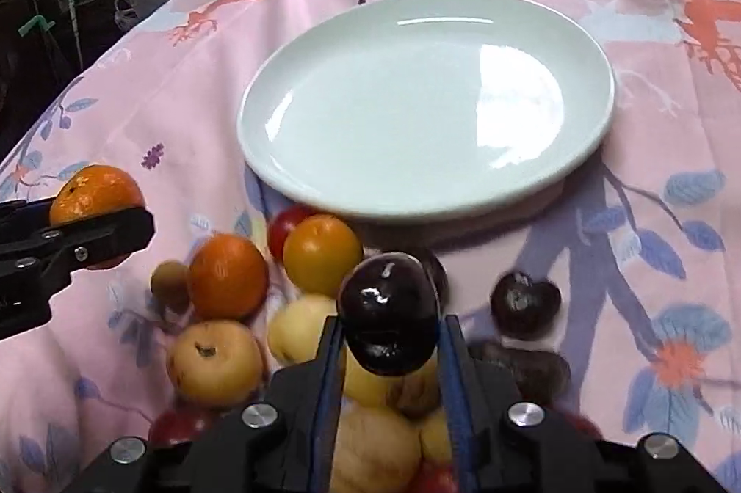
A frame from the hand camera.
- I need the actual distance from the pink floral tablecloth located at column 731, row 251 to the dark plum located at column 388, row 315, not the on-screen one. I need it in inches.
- approx 8.0 in
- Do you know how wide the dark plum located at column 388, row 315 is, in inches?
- The dark plum located at column 388, row 315: about 1.0 in.
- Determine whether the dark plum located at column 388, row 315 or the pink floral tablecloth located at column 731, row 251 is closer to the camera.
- the dark plum
